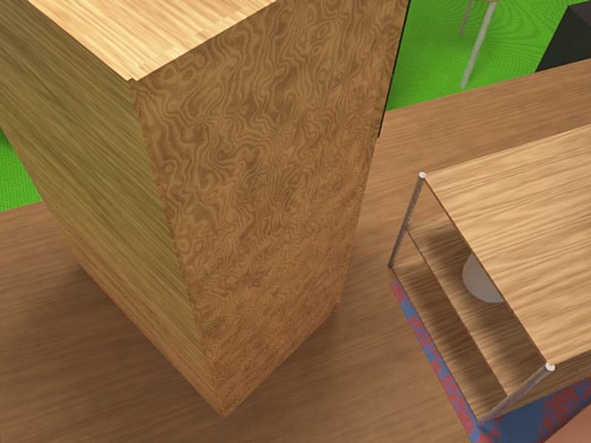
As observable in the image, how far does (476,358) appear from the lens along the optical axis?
0.938 meters

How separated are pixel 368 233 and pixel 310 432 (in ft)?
1.300

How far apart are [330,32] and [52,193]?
19.50 inches

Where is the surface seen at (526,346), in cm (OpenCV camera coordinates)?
(34.1, 18.5, 81.1)

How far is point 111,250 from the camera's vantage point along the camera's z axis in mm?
678

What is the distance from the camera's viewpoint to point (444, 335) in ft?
3.150

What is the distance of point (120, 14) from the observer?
337 mm

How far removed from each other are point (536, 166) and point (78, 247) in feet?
2.393

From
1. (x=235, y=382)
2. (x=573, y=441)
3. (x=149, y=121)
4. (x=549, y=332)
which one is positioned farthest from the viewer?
(x=573, y=441)

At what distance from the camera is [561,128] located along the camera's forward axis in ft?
4.160

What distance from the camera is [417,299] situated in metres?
0.998

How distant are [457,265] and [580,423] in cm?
31.7

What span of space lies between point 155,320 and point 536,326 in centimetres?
50.0

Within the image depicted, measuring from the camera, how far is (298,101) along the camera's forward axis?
447 mm

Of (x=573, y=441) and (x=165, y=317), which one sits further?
(x=573, y=441)

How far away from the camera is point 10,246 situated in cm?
103.9

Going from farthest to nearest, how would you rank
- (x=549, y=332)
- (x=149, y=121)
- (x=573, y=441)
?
(x=573, y=441), (x=549, y=332), (x=149, y=121)

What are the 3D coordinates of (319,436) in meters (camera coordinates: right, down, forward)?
(0.038, 0.339, 0.864)

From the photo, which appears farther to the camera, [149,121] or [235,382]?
[235,382]

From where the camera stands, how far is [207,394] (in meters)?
0.838

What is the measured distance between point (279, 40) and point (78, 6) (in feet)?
0.425

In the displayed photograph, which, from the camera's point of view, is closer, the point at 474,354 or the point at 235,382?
the point at 235,382

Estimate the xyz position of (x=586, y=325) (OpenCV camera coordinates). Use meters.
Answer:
(0.364, 0.130, 0.687)
